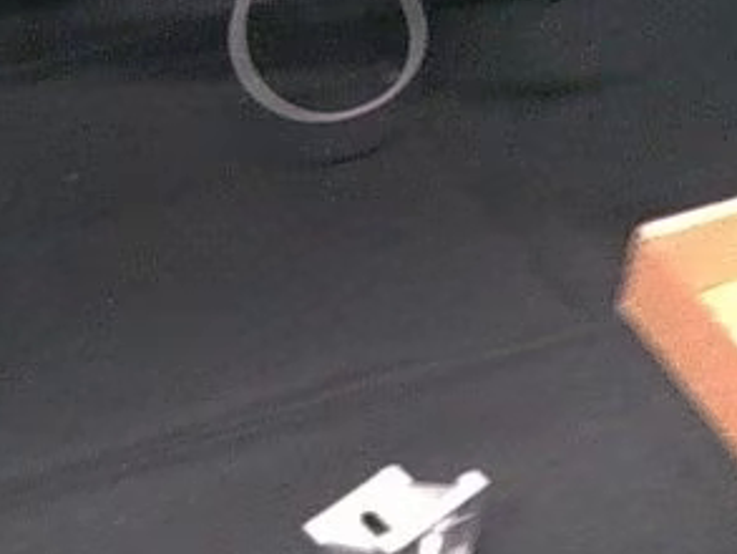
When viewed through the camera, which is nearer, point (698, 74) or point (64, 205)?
point (64, 205)

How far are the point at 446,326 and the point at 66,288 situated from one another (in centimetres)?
15.1

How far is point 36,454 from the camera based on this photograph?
1.086ft

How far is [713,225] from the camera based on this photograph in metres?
0.374

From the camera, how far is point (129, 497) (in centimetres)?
32.0

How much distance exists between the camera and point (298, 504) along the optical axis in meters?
0.322

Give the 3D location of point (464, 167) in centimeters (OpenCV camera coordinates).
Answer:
(4.1, -4.8, 45.0)

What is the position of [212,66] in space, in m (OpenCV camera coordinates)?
(-0.080, -0.106, 0.502)

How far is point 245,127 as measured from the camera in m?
0.467

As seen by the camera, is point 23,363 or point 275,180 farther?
point 275,180

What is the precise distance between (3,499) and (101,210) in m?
0.149

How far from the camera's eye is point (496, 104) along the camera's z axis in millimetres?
485

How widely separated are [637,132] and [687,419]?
0.543 ft

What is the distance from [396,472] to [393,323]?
0.242 feet

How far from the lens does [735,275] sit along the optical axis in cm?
40.0

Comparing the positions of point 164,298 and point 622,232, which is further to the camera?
point 622,232

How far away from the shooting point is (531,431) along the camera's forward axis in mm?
348

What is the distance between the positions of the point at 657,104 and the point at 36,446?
1.068ft

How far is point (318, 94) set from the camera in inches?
19.17

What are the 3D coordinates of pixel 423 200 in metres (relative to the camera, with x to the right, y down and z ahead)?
(0.023, -0.033, 0.434)

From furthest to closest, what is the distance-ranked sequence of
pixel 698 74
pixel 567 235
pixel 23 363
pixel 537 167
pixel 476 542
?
1. pixel 698 74
2. pixel 537 167
3. pixel 567 235
4. pixel 23 363
5. pixel 476 542

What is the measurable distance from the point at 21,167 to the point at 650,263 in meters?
0.273

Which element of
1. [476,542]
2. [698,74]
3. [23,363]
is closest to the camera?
[476,542]
